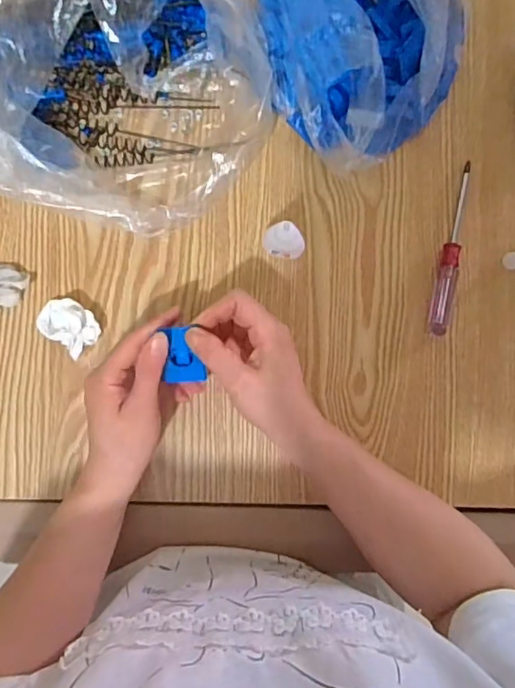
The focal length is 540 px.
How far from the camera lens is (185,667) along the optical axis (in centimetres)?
31.3

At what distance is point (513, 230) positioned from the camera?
473 millimetres

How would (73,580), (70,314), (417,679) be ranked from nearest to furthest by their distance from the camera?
(417,679), (73,580), (70,314)

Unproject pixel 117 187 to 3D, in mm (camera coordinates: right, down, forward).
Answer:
(-119, -132, 463)

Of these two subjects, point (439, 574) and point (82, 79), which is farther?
point (82, 79)

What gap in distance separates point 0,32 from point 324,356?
0.353m

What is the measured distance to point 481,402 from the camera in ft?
1.526

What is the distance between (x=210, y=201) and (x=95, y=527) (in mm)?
279

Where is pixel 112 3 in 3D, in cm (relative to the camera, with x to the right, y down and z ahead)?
(-10.7, -25.0, 40.5)

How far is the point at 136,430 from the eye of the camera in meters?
0.383

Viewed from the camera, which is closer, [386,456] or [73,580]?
[73,580]

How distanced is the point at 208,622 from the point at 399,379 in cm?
24.5

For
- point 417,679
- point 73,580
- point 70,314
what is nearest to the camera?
point 417,679

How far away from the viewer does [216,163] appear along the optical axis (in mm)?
444

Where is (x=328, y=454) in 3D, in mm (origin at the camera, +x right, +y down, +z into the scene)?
(52, 82, 394)

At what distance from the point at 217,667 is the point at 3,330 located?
0.315 m

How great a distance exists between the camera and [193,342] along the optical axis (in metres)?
0.388

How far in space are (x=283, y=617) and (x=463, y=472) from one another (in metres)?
0.207

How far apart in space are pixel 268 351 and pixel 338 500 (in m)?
0.128

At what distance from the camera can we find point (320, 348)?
0.467m

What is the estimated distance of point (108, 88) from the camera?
472mm

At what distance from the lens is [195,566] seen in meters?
0.452
